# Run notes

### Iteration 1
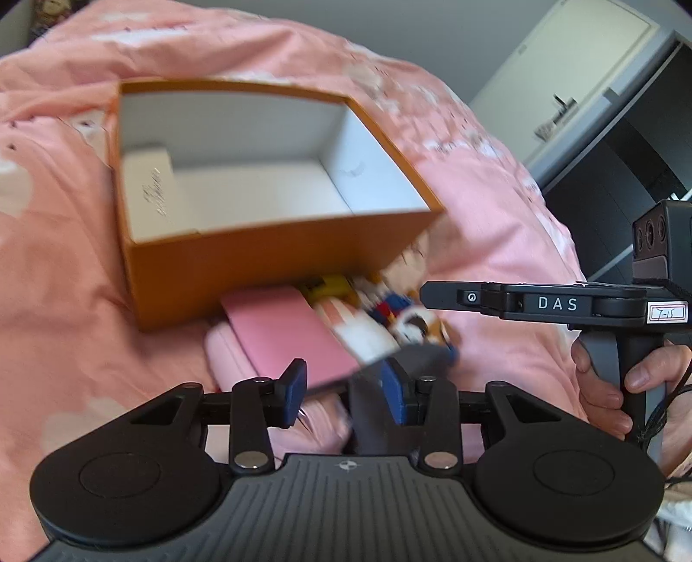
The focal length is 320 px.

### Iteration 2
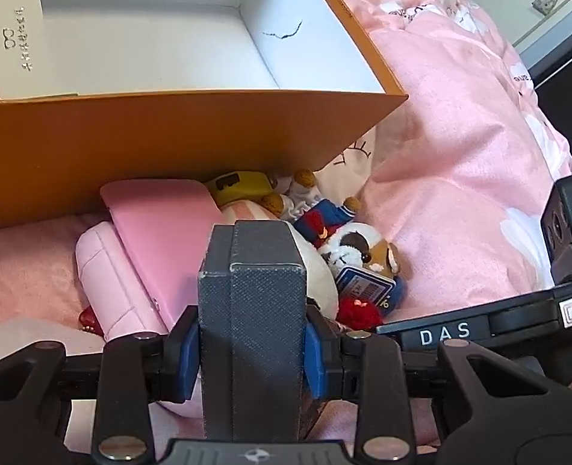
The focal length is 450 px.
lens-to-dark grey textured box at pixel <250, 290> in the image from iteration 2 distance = 11.6 centimetres

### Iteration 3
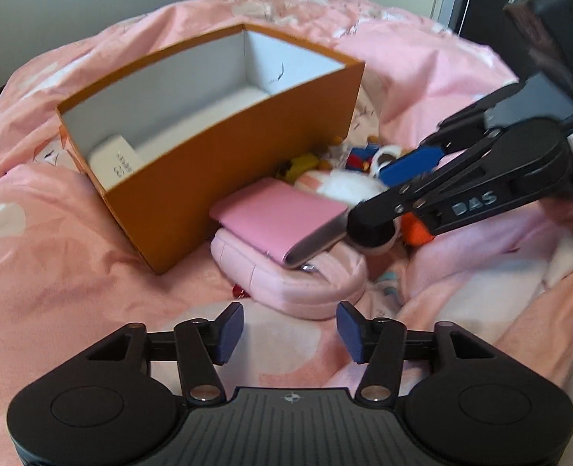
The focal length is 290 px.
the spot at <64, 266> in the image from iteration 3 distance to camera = 17.8 centimetres
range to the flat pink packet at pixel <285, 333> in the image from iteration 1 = 22.6 centimetres
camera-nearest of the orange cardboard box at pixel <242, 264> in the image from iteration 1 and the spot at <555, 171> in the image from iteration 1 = The orange cardboard box at pixel <242, 264> in the image from iteration 1
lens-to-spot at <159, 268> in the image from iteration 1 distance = 16.2 centimetres
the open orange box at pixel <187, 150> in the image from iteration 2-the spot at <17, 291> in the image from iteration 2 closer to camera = The spot at <17, 291> in the image from iteration 2
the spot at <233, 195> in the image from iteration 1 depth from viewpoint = 33.7 centimetres
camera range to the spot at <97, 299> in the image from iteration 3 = 17.7 centimetres
